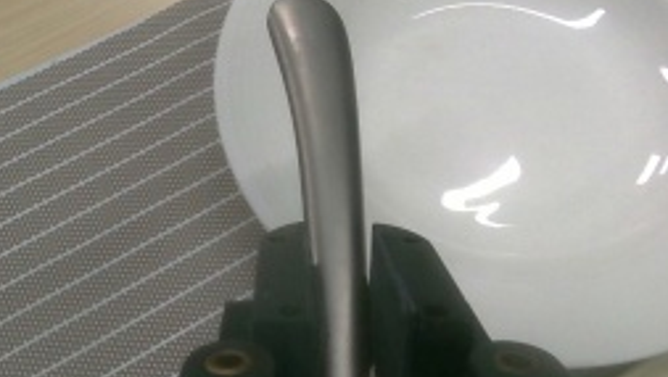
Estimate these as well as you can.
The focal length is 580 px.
> Find the distance between the plate at 571,146 and the camera.
Depth: 9.1 inches.
> Depth check: which is nearer the camera, the metal handle at 323,172 or pixel 228,199?
The metal handle at 323,172 is in front.
> Give me the range from the camera to pixel 592,11.
Estimated at 9.9 inches.
> Along the viewing direction, how far away is pixel 128,304?
Depth: 7.9 inches.
